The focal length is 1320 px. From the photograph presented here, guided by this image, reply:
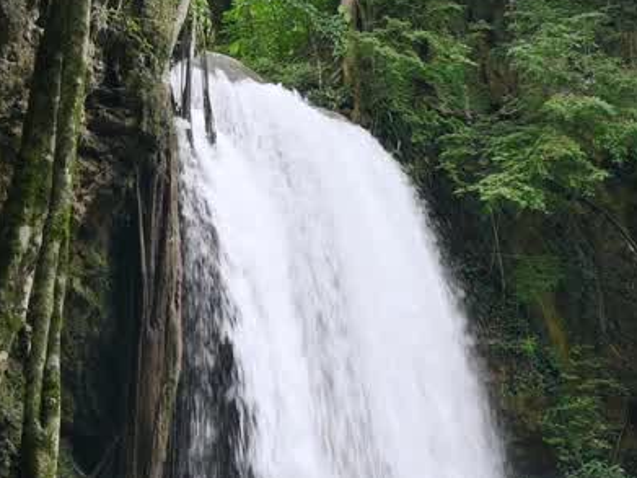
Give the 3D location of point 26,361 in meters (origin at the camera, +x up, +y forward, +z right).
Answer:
(-0.44, 4.83, -1.02)

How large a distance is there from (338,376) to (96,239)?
10.6ft

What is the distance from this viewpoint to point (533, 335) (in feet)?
63.1

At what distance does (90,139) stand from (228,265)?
2.11 meters

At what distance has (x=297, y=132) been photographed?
671 inches

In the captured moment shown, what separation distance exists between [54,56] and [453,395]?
13.2 meters

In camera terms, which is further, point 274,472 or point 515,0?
point 515,0

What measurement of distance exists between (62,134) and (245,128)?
37.6ft

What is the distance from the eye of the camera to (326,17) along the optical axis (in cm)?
1929

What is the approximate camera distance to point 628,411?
19561mm

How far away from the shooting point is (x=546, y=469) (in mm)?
18853

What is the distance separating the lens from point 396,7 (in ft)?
67.4

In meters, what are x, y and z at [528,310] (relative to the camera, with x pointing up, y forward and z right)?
(-1.06, 19.48, 3.13)

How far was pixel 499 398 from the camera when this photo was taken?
1859 centimetres

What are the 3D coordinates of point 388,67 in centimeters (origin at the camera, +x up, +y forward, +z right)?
(240, 1902, 102)

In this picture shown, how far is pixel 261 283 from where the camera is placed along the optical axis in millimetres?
15240

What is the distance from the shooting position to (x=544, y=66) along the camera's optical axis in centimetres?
1859

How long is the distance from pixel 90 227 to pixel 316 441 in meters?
3.40

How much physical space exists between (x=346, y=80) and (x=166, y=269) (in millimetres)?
6346
